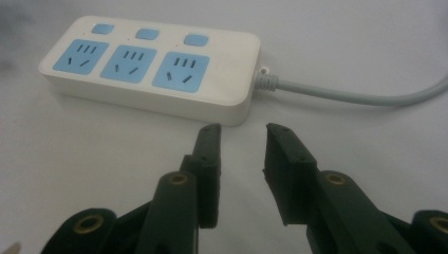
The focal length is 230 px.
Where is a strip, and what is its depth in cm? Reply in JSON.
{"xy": [153, 66], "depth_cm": 16.9}
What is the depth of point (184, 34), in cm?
18.4
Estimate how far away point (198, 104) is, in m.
0.157
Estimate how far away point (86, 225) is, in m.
0.058
